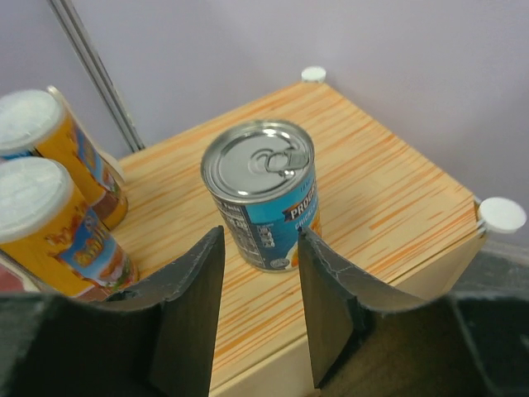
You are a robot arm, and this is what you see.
| depth at the can at column 258, row 173 (centimetres) | 23.2 |
| breadth of the can at column 258, row 173 (centimetres) | 7.9 |
| the white corner cap at column 504, row 215 depth estimate (centimetres) | 28.3 |
| the can at column 258, row 173 max extent (centimetres) | 13.0 |
